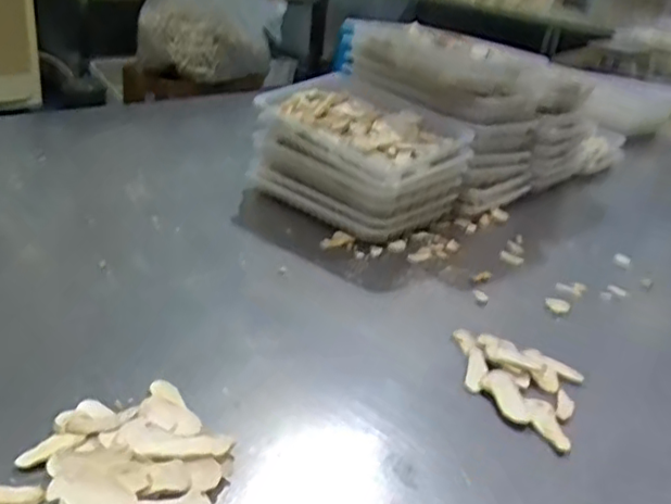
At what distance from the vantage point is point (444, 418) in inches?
20.38

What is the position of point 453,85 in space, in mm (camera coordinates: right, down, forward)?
(145, -205, 830)

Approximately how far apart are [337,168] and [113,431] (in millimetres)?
423

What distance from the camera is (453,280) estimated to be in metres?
0.72

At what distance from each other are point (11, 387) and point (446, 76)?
1.976ft

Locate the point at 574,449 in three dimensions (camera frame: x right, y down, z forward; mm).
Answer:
(174, 143, 489)

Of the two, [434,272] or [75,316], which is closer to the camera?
[75,316]

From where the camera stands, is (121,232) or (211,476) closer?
(211,476)

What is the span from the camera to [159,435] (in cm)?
43.0

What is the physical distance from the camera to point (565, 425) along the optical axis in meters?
0.51

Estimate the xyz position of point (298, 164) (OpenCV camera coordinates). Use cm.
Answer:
(-4.5, -10.6, 81.6)

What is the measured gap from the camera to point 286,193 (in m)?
0.85

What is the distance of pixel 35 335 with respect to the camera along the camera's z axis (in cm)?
54.1

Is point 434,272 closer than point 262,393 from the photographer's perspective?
No

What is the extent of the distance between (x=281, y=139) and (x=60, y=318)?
358 mm

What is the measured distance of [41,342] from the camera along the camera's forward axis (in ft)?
1.75

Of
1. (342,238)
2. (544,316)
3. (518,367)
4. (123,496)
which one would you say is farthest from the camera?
(342,238)

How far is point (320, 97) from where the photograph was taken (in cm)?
85.4

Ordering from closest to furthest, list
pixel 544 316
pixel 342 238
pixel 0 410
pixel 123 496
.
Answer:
pixel 123 496 < pixel 0 410 < pixel 544 316 < pixel 342 238

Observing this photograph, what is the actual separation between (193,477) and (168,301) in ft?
0.79

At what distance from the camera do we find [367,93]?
0.93 meters

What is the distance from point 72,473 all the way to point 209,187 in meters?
0.52

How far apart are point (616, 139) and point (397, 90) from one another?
1.456 ft
